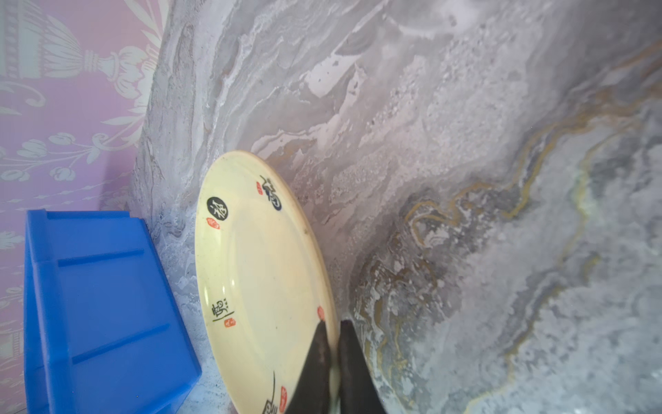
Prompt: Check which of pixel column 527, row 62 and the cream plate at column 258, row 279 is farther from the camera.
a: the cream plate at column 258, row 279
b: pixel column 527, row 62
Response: a

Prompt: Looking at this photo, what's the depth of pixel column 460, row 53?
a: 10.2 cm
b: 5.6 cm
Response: a

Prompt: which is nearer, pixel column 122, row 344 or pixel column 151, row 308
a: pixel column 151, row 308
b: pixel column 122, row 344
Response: b

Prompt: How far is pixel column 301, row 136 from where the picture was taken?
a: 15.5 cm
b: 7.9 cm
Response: a

